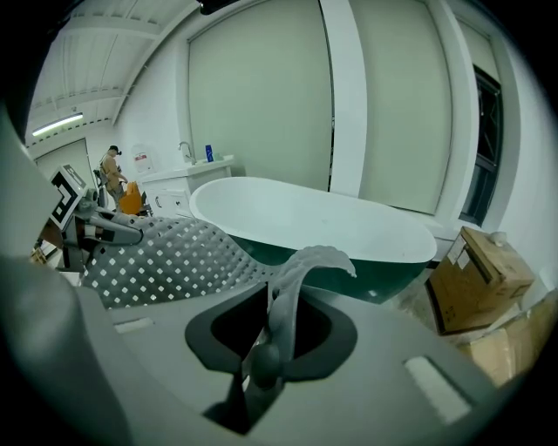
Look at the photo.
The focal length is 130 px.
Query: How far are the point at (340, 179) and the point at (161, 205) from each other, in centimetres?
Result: Around 151.2 centimetres, point to point.
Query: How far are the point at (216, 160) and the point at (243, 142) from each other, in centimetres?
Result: Around 29.5 centimetres, point to point.
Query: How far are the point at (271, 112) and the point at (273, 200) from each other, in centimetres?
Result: Around 71.9 centimetres, point to point.
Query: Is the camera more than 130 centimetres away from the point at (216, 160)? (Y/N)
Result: N
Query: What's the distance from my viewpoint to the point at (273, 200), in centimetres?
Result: 93.5 centimetres from the camera.
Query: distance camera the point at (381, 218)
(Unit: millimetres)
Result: That's 704 millimetres.
